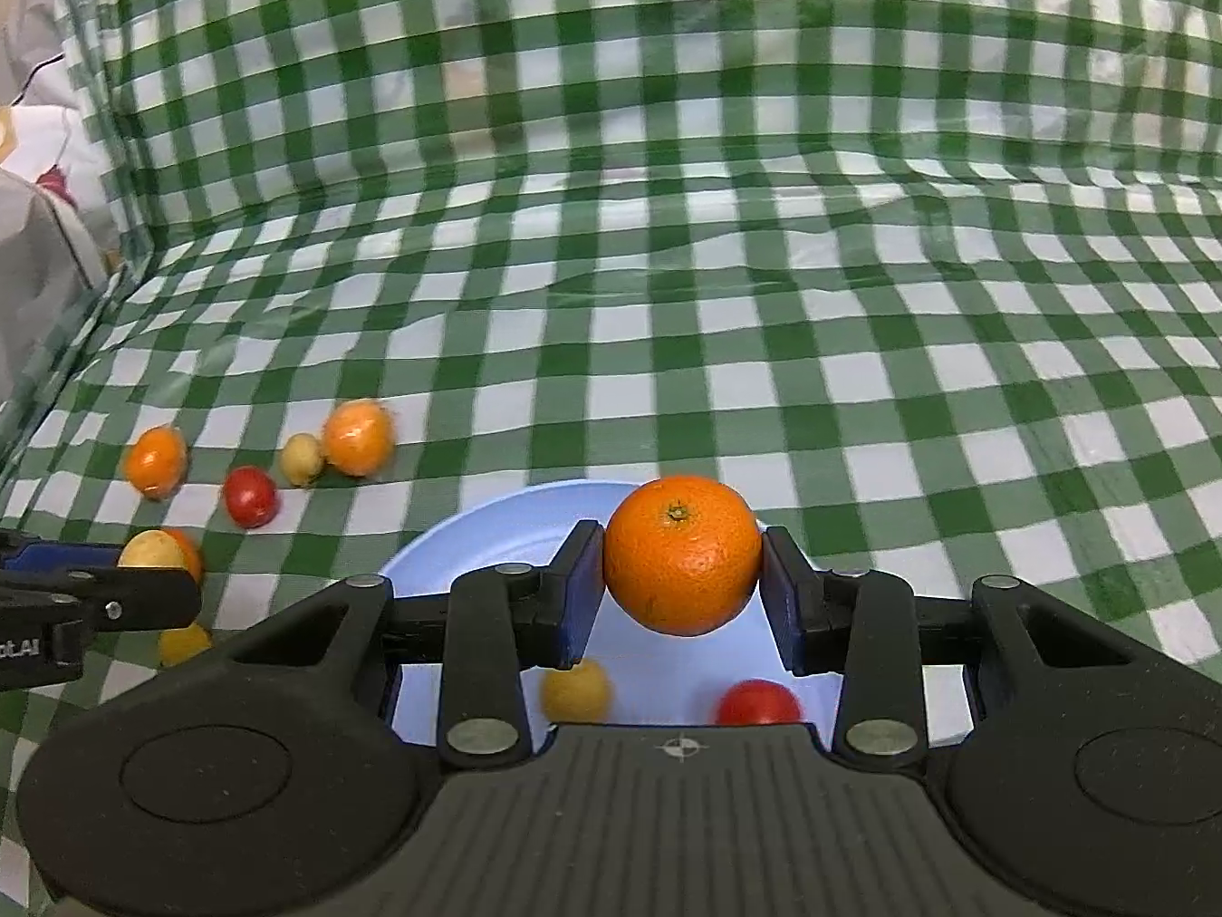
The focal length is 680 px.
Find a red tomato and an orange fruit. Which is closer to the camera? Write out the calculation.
Red tomato: pixel (752, 703), depth ≈ 20.6 cm
Orange fruit: pixel (681, 544), depth ≈ 12.8 cm
Comparison: 12.8 < 20.6
Closer: orange fruit
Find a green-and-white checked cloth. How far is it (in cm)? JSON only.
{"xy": [882, 151], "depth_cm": 52.8}
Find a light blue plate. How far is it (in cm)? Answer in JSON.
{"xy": [667, 679], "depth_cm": 23.8}
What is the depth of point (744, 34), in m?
0.480
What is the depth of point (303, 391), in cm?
36.1
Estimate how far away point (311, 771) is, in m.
0.047
